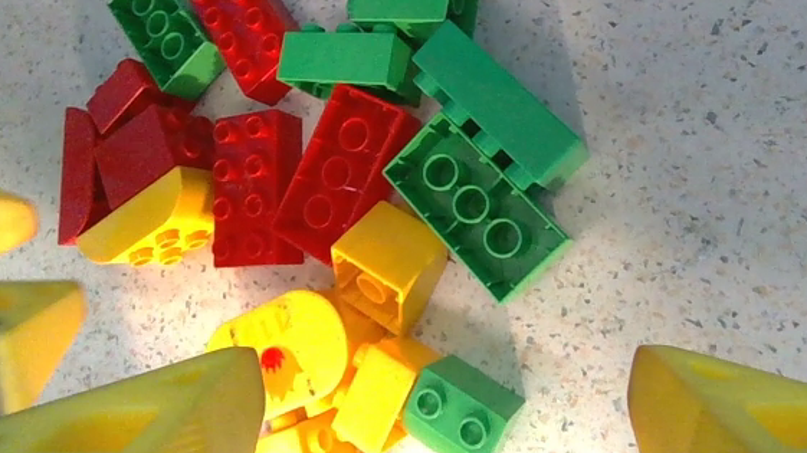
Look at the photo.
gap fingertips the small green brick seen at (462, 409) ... 9.3 cm
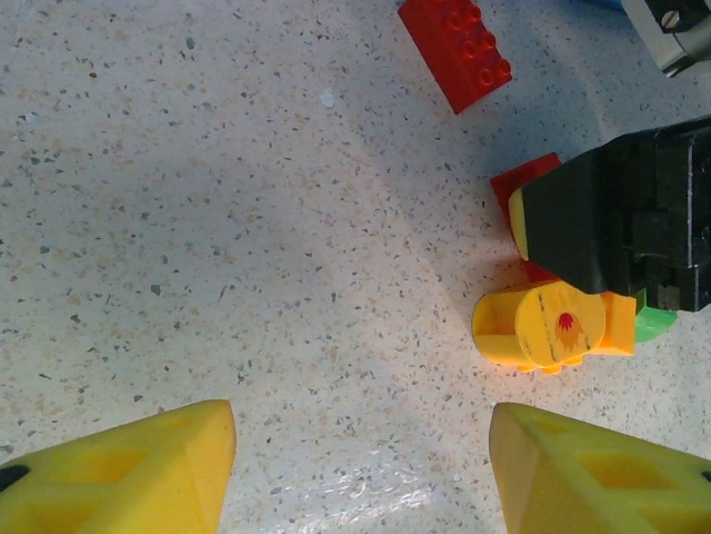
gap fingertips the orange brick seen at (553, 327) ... 14.7 cm
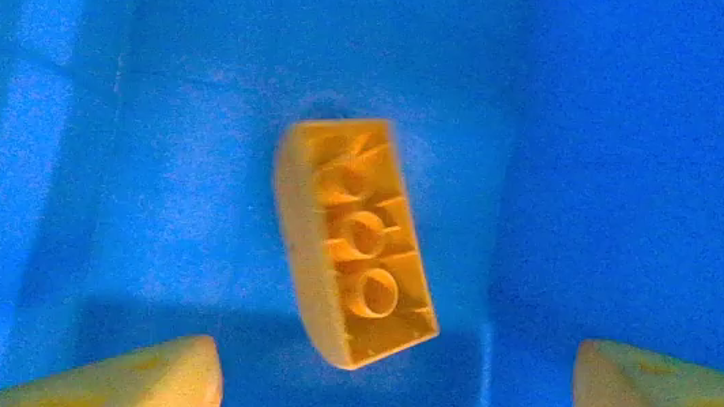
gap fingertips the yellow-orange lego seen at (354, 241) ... 4.2 cm
